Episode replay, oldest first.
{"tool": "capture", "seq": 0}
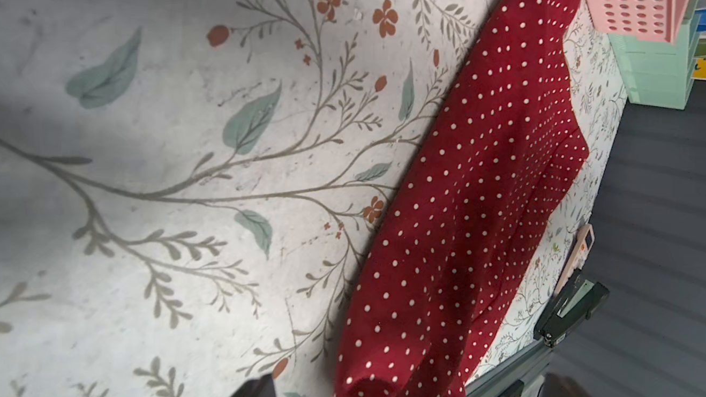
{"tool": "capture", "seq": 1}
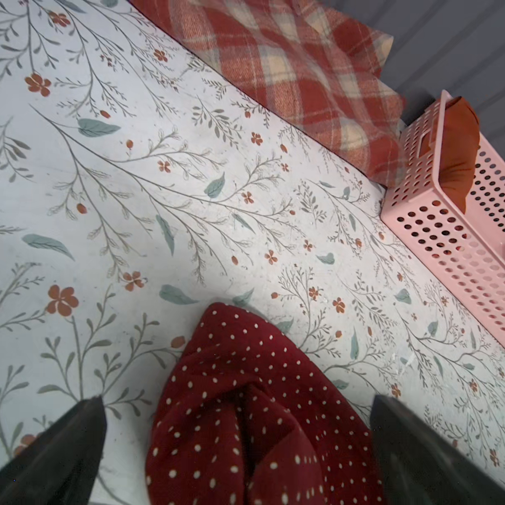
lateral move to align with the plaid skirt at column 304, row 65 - right: 9.0 cm
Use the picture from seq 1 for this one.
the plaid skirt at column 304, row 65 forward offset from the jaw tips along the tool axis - 36.5 cm
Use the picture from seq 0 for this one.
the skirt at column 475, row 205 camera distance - 27.6 cm
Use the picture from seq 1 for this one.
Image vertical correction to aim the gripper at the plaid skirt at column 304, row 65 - up
